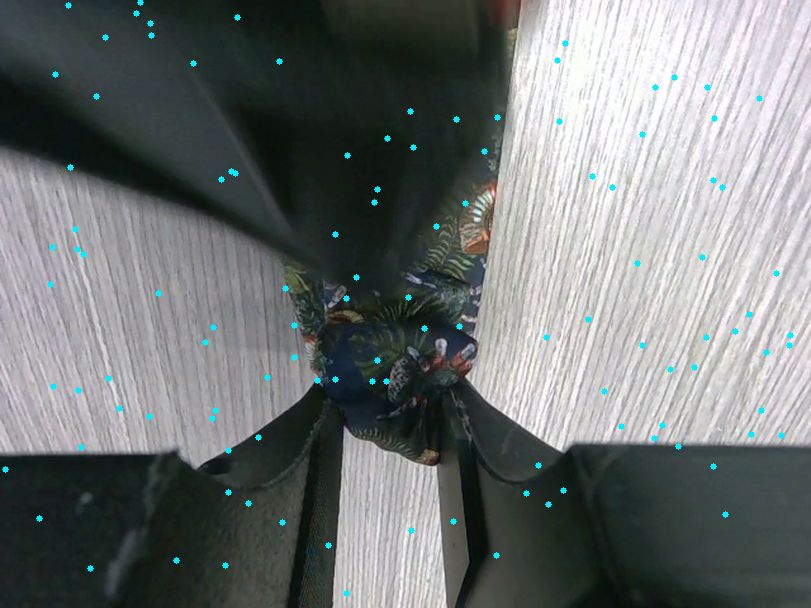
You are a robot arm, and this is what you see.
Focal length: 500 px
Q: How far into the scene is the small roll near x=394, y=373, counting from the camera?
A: Roughly 0.111 m from the viewpoint.
